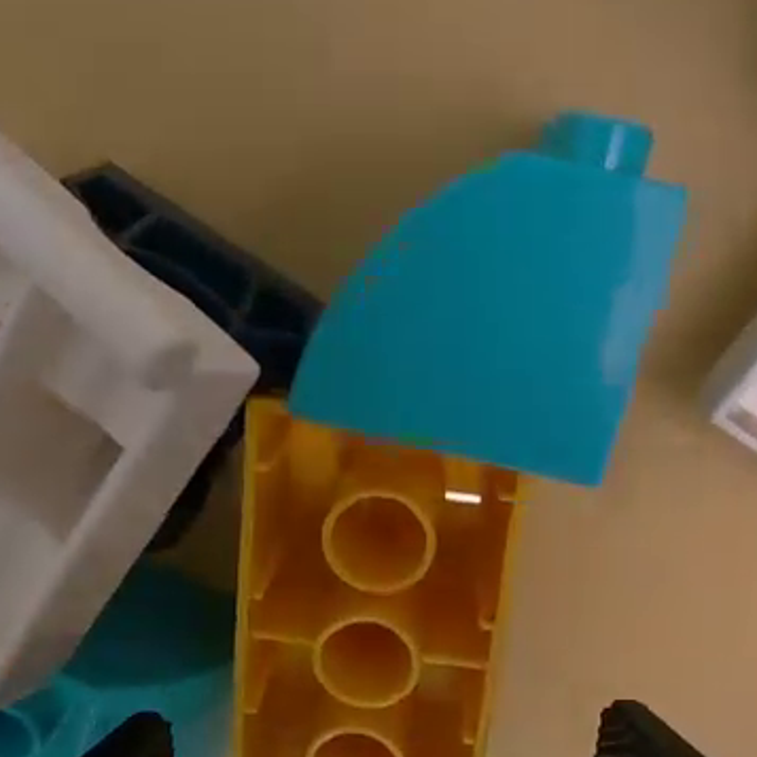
Query: Please work out how wide the blue curved block located at 493,317 is.
A: 2.6 cm
B: 4.9 cm
Result: A: 2.6 cm
Query: Using depth, how far is the orange block located at 365,662 from the blue curved block located at 493,317?
A: 2.5 cm
B: 1.3 cm
C: 5.0 cm
Result: C: 5.0 cm
Query: What's the range from the camera to the orange block located at 365,662?
A: 10.5 cm
B: 6.3 cm
C: 29.2 cm
D: 17.5 cm
Result: A: 10.5 cm
